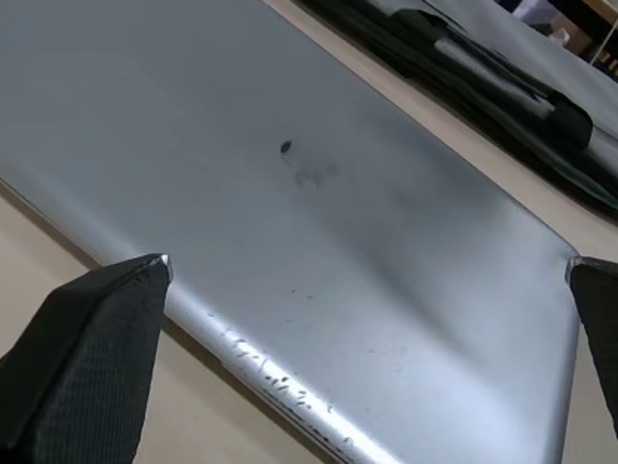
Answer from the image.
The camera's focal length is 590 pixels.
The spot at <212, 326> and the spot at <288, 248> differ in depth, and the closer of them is the spot at <212, 326>.
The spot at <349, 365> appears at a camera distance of 200 millimetres.
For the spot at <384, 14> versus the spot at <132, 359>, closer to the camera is the spot at <132, 359>.
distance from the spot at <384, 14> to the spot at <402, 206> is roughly 193 millimetres
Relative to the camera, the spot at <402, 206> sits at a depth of 285 millimetres.
